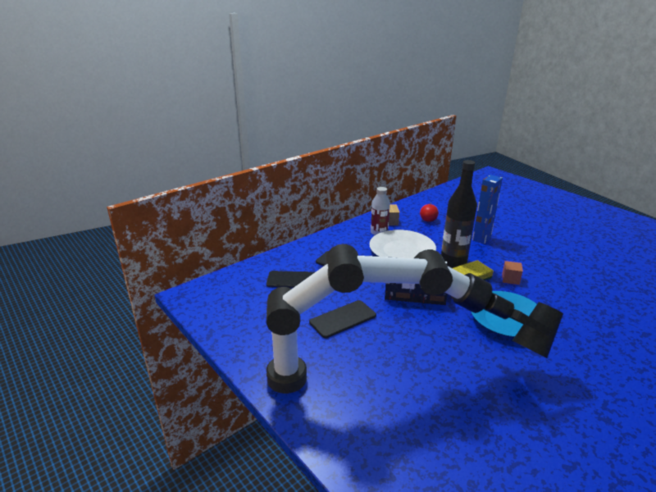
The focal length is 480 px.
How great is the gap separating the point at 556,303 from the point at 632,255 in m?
0.400

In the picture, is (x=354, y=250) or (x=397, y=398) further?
(x=397, y=398)

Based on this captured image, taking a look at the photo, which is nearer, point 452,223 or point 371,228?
point 452,223

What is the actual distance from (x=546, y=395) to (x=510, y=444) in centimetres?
15.6

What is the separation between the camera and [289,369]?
94.5 cm

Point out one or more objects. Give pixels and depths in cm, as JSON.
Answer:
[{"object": "cup", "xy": [536, 336], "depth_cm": 94.4}, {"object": "box", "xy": [487, 208], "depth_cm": 142.2}, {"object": "plate", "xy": [400, 243], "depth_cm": 146.8}, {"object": "block", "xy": [512, 272], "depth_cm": 127.6}]

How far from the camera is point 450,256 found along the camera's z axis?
1.339 metres

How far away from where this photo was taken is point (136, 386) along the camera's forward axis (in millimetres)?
2202

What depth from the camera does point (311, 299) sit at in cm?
86.4

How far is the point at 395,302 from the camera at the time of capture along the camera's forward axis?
121.9 cm

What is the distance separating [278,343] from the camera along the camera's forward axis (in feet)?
2.993

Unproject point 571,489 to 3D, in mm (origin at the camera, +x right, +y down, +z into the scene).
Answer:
(395, 395, 782)

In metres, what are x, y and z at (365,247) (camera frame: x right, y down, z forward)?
(0.113, 0.004, 1.459)

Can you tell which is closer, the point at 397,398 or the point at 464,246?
the point at 397,398

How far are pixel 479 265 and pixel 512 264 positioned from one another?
84 millimetres

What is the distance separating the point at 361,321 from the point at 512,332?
347 millimetres

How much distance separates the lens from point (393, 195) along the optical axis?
2.048m

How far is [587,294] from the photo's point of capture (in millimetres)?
1249
